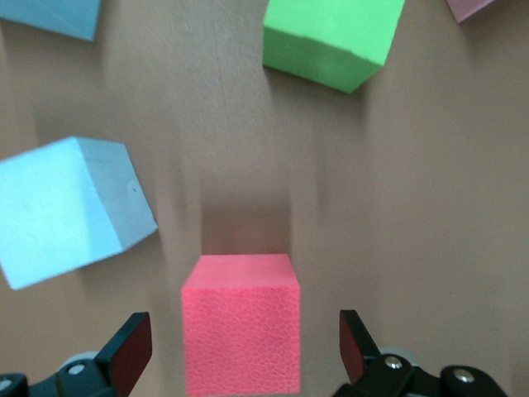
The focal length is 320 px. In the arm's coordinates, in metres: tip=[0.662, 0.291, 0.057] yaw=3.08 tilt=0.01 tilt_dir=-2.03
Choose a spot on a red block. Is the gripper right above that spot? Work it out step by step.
Red block: pixel (240, 322)
Where the gripper would land: (245, 316)
Error right in the picture ≈ -0.003 m
Error up in the picture ≈ -0.001 m
Picture right, in the arm's axes = (cos(yaw), sin(yaw)) = (cos(3.08), sin(3.08)) = (-0.998, 0.062)
Picture up, in the arm's axes = (-sin(yaw), cos(yaw)) = (-0.062, -0.998)
Move = error right * picture right + error up * picture up = -0.003 * (-0.998, 0.062) + (-0.001) * (-0.062, -0.998) = (0.003, 0.001) m
Target = tip + move = (0.662, 0.291) + (0.003, 0.001) = (0.665, 0.292) m
Length of the move = sqrt(0.003^2 + 0.001^2) = 0.003 m
Lined up (within 0.02 m)? 0.003 < 0.02, so yes
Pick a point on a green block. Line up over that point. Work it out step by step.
Green block: pixel (331, 37)
Where the gripper would land: (245, 316)
Error right in the picture ≈ 0.044 m
Error up in the picture ≈ 0.138 m
Picture right, in the arm's axes = (cos(yaw), sin(yaw)) = (cos(3.08), sin(3.08)) = (-0.998, 0.062)
Picture up, in the arm's axes = (-sin(yaw), cos(yaw)) = (-0.062, -0.998)
Move = error right * picture right + error up * picture up = 0.044 * (-0.998, 0.062) + 0.138 * (-0.062, -0.998) = (-0.052, -0.135) m
Target = tip + move = (0.662, 0.291) + (-0.052, -0.135) = (0.610, 0.156) m
Length of the move = sqrt((-0.052)^2 + (-0.135)^2) = 0.145 m
Lined up before moving (within 0.02 m)? 0.145 >= 0.02, so no
